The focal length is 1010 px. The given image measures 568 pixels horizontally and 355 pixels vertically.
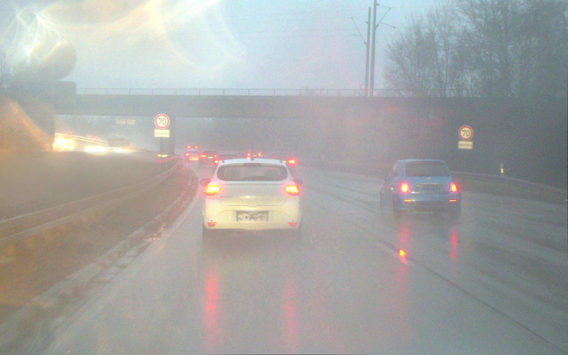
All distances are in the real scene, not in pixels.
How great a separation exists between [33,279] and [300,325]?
5.56 meters

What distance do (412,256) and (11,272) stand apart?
12.9m

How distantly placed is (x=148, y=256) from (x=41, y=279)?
38746 mm

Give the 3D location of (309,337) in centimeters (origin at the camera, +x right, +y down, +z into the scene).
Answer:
(43, 260, 1625)

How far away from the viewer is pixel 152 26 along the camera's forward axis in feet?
163

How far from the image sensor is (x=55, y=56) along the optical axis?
1641 centimetres

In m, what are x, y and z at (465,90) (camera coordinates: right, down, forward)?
(9.06, -4.12, 50.16)

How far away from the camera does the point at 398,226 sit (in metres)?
23.6

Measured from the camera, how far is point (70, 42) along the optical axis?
54.0 feet

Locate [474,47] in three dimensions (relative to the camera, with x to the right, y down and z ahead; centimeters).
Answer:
(944, -620, 4989)

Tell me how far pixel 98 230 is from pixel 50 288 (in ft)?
25.2

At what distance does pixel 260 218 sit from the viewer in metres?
16.3

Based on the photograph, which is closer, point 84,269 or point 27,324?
point 27,324

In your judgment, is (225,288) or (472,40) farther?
(472,40)

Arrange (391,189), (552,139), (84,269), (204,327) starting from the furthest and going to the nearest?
(552,139), (391,189), (204,327), (84,269)

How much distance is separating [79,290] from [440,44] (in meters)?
40.9

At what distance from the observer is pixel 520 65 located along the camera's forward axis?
49610 mm

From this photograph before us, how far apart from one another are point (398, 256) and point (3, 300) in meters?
14.6

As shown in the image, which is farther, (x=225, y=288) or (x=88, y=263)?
(x=225, y=288)

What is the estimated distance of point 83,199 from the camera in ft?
62.5

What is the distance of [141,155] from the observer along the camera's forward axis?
164ft

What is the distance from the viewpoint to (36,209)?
15.0 meters

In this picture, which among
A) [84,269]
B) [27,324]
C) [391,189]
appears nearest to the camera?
[27,324]
